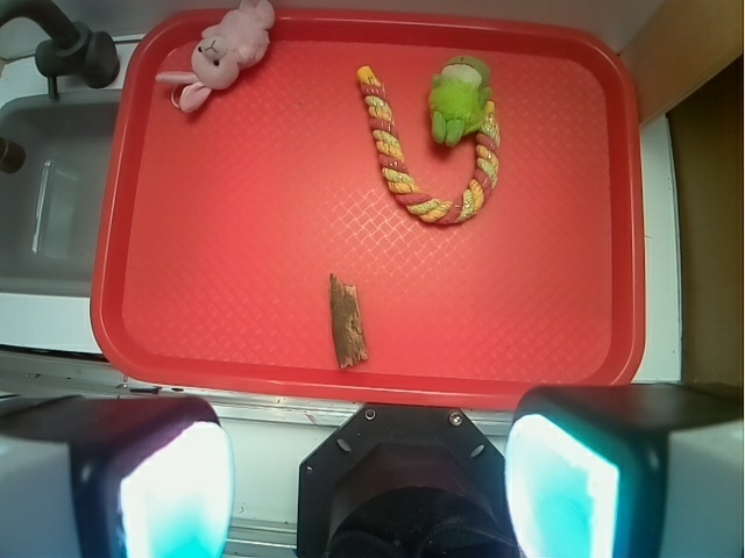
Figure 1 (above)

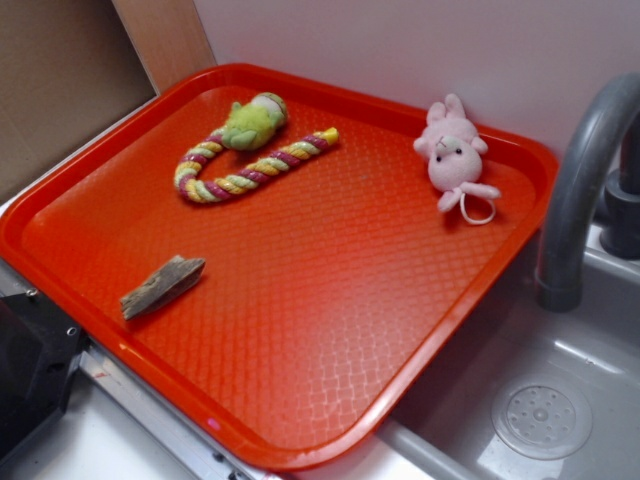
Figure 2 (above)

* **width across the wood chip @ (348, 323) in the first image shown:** 0.020 m
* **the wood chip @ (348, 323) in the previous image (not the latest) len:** 0.061 m
